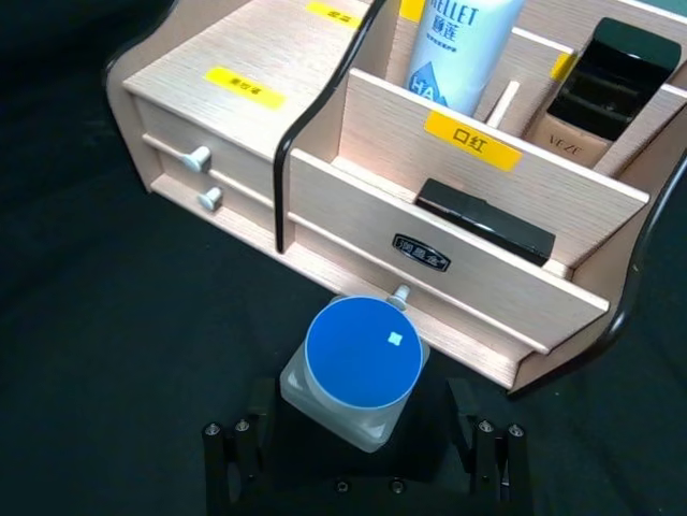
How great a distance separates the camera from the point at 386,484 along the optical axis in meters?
0.105

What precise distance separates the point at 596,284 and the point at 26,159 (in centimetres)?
37.2

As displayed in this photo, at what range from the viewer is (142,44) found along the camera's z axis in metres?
0.232

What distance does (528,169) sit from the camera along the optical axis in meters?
0.210

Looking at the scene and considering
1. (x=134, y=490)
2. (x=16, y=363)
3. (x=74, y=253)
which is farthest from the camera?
(x=74, y=253)

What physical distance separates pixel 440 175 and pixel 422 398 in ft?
0.413

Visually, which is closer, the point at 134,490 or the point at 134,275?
the point at 134,490

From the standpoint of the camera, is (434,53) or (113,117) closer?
(434,53)

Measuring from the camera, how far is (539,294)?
188 mm

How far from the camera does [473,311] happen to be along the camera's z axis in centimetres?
22.1

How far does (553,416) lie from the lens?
0.235 meters

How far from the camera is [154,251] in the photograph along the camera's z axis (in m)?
0.269

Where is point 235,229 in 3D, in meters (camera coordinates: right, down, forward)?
(-0.070, -0.019, 0.281)

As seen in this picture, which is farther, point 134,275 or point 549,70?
point 134,275

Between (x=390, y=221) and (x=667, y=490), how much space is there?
0.203 metres

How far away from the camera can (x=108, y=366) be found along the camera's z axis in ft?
0.749

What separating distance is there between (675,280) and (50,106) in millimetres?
489

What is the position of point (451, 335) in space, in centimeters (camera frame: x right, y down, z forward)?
(6.6, 4.7, 25.3)

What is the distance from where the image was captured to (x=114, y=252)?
266 mm

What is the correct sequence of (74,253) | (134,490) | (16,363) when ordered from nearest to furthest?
1. (134,490)
2. (16,363)
3. (74,253)

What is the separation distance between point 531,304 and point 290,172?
0.438 feet

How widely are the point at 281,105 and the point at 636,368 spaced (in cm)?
26.3

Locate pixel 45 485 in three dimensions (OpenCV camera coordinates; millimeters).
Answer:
(-139, 107, 197)
